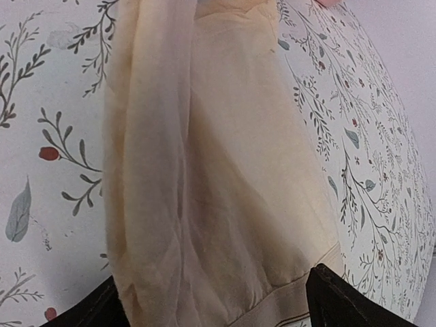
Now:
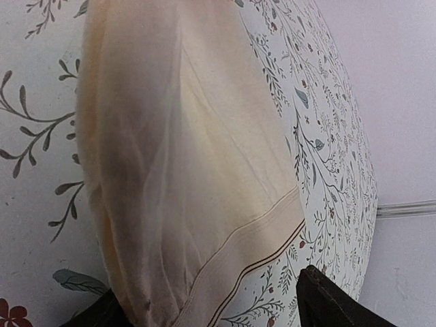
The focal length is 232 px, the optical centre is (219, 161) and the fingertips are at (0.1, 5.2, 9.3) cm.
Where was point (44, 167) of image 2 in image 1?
[100, 209]
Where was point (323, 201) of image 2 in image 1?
[371, 244]
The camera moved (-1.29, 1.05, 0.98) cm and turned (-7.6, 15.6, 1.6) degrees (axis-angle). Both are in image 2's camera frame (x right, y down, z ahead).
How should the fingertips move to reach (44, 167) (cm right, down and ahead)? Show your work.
In image 1: (100, 209)
Lens distortion: too large to triangulate
Depth by eye ≈ 7.4 cm
Right of the camera ≈ -6.9 cm
Down from the camera ≈ 0.2 cm
From the fingertips = (right, down, depth) - fingertips = (-6.9, 0.2, 7.4) - (0.1, 5.2, 9.3) = (-7.0, -5.0, -1.9) cm
Would the fingertips close on that exact spot? no
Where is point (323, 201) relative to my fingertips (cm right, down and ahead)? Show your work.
In image 1: (371, 244)
Lens distortion: too large to triangulate
Depth by eye ≈ 25.1 cm
Right of the camera ≈ 12.2 cm
Down from the camera ≈ 4.7 cm
From the fingertips = (right, down, depth) - fingertips = (12.2, 4.7, 25.1) - (0.1, 5.2, 9.3) = (12.1, -0.5, 15.8) cm
Would the fingertips close on that exact spot? no
